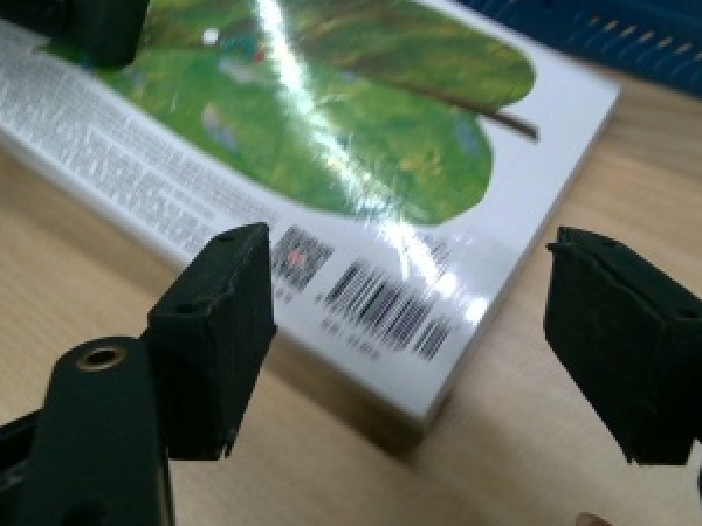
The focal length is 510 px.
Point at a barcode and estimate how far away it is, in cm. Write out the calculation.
Location: (303, 251)
Edges: (281, 277), (312, 239)
Size in pixels = sqrt((312 - 281)^2 + (277 - 239)^2) = 49 px
Physical size ≈ 1.3 cm
Depth = focal length * physical size / size in pixels = 510 * 1.3 / 49 = 13.5 cm
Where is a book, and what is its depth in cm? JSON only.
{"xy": [326, 108], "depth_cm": 15.5}
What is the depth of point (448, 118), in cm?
15.5
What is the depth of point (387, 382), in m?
0.12
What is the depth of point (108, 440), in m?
0.05
